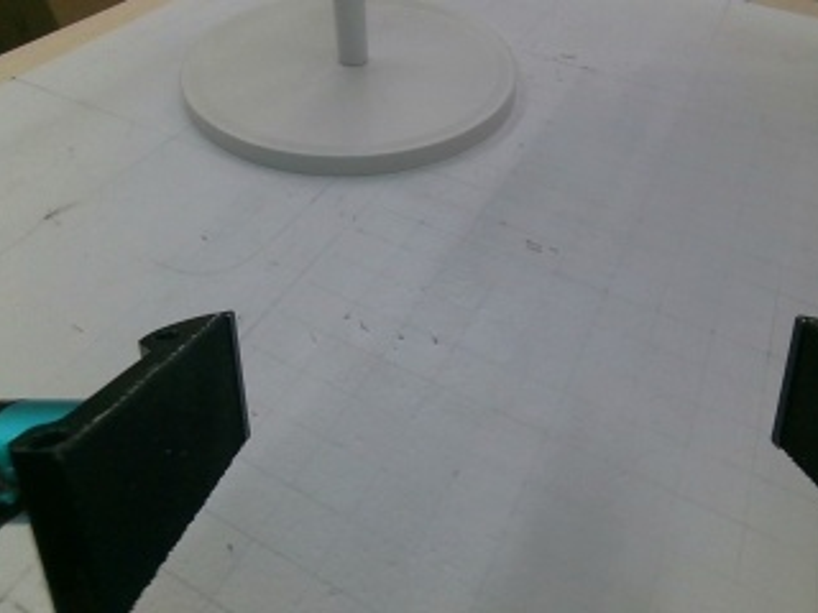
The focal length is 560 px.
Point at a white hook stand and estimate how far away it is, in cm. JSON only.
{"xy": [369, 111], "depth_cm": 32.1}
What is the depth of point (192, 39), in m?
0.388
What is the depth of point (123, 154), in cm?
30.1
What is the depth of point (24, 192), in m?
0.277
